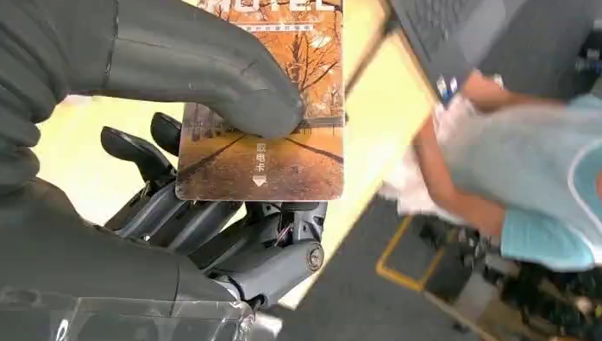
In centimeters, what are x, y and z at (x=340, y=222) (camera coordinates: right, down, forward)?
(6.3, 8.4, 60.3)

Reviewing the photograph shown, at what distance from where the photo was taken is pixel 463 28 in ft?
1.96

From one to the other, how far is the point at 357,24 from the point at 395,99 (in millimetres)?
144

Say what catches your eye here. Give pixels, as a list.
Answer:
- hotel card (305, 160)

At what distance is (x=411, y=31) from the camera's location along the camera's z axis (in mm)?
532

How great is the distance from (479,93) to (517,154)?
9.76 inches

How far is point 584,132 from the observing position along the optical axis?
0.73 metres

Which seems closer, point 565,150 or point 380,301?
point 565,150

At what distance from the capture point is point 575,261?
0.70 metres

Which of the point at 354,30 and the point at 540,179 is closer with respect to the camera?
the point at 354,30

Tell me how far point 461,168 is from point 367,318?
1303 millimetres

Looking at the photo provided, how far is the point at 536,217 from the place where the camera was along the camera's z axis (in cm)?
74.5

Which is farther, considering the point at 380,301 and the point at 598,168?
the point at 380,301

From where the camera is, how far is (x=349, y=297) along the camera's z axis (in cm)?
176.9

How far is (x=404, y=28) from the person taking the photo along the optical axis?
0.52m

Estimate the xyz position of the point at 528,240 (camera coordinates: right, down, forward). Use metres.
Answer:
(0.448, 0.138, 0.740)

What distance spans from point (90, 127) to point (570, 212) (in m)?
0.80

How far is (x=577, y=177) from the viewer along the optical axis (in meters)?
0.70
